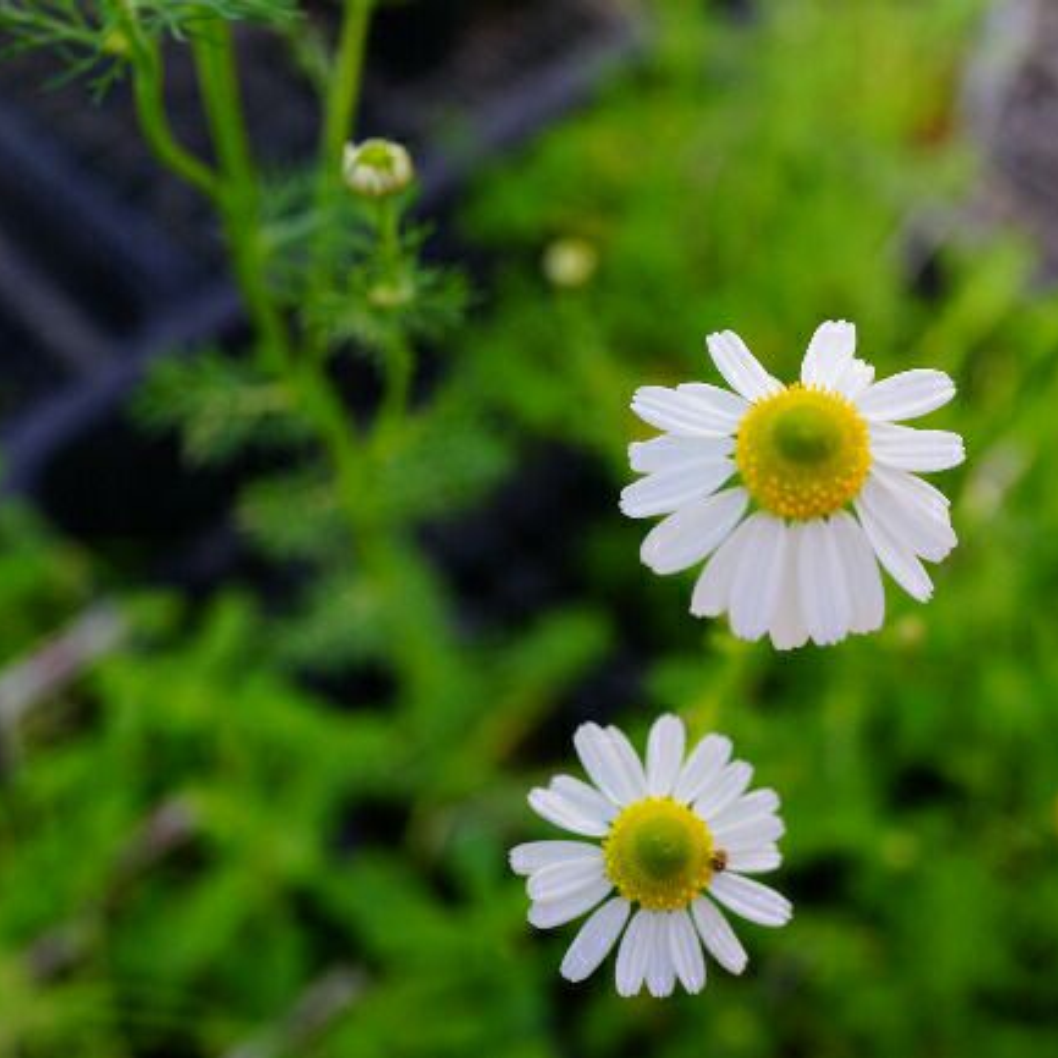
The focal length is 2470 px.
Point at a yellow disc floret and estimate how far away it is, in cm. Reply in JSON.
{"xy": [802, 453], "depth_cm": 15.6}
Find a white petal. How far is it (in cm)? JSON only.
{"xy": [824, 585], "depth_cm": 15.6}
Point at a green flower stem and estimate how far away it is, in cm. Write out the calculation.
Position in the image: (238, 189)
Opposite edges: (208, 28), (274, 370)
Size in pixels = √((274 - 208)² + (370 - 28)²) = 348 px
Actual size ≈ 2.7 cm
Depth = focal length × actual size / size in pixels = 2470 × 2.7 / 348 = 19.2 cm
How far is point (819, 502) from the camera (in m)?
0.158
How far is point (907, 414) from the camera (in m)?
0.155
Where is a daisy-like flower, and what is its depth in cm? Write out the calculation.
Position in the image: (795, 489)
Opposite edges: (621, 494), (939, 492)
Size in pixels = √((939 - 621)² + (494 - 492)²) = 318 px
Actual size ≈ 2.0 cm
Depth = focal length × actual size / size in pixels = 2470 × 2.0 / 318 = 15.5 cm
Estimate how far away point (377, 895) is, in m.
0.250
